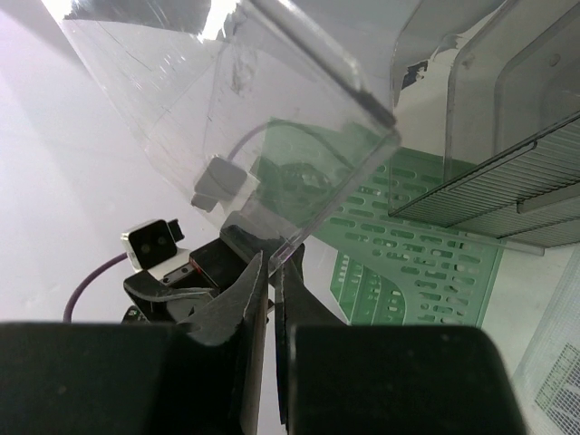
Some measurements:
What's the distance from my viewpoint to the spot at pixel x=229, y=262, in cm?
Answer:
Approximately 34.1 centimeters
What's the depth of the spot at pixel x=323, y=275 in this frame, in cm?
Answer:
Approximately 83.6 centimeters
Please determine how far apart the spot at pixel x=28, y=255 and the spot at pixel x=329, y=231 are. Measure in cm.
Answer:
Approximately 69.2 centimeters
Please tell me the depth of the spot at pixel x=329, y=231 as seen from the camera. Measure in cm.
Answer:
Approximately 36.9 centimeters
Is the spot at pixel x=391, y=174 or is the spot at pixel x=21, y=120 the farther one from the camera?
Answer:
The spot at pixel x=21, y=120
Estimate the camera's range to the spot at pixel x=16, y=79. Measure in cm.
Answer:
Approximately 74.2 centimeters
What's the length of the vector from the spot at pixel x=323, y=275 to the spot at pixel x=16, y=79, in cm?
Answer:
Approximately 78.7 centimeters
